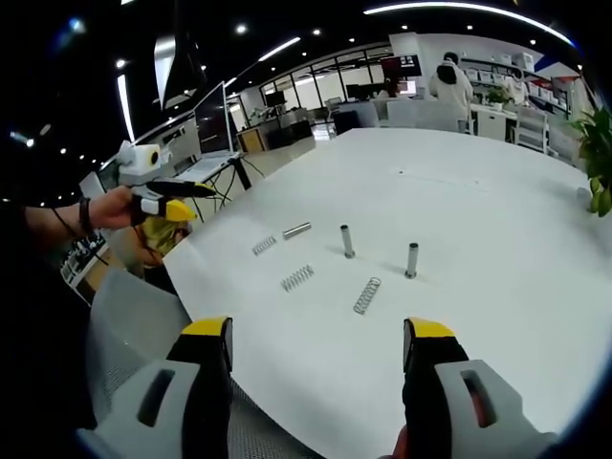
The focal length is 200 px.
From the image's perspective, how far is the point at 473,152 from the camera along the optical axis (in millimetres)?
533

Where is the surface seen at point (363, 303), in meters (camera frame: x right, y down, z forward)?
(0.064, 0.092, 0.251)

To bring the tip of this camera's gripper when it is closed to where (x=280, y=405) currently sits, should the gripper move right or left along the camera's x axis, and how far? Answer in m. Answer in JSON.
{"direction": "left", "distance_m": 0.043}

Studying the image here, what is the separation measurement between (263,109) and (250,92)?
1032mm

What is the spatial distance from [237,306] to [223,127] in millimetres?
518

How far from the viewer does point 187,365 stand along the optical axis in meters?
0.048

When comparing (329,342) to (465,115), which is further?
(465,115)

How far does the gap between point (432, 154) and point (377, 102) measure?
179.2 cm

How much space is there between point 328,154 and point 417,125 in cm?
65.8

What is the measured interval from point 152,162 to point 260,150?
196.04 inches

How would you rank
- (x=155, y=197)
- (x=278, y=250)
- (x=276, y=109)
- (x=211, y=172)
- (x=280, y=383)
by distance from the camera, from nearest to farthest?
(x=280, y=383) → (x=155, y=197) → (x=278, y=250) → (x=211, y=172) → (x=276, y=109)

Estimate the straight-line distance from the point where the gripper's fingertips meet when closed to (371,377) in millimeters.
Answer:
119

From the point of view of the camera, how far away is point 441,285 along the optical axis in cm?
23.3

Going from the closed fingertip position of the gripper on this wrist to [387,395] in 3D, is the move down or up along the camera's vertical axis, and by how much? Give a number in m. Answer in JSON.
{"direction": "down", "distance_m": 0.105}

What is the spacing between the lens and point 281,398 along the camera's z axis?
173mm

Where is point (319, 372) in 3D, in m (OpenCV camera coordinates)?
(0.005, 0.157, 0.192)

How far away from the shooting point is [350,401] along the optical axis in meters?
0.156

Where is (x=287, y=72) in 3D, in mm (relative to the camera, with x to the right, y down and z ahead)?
(-810, -4732, 4496)

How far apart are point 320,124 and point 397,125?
182.75 inches

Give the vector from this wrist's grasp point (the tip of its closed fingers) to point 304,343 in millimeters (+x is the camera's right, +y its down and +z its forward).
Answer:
(-17, 75, 101)

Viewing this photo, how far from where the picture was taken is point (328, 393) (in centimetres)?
16.9

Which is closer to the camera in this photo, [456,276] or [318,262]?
[456,276]

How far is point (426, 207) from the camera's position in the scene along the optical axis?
0.369m

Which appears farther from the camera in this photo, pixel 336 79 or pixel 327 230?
pixel 336 79

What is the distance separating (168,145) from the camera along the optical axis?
4117 mm

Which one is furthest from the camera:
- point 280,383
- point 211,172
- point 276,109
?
point 276,109

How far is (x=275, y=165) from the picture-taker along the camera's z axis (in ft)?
11.135
